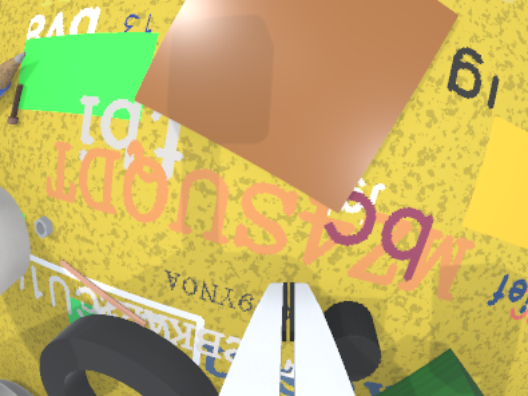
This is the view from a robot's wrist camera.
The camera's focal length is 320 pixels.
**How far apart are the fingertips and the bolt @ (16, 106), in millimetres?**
162 millimetres

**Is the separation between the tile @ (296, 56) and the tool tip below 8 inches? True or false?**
true

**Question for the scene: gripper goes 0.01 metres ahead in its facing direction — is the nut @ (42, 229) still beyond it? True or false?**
true

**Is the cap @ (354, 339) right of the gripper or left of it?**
right

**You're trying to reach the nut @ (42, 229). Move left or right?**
left

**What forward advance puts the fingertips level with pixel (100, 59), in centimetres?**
4.0 centimetres

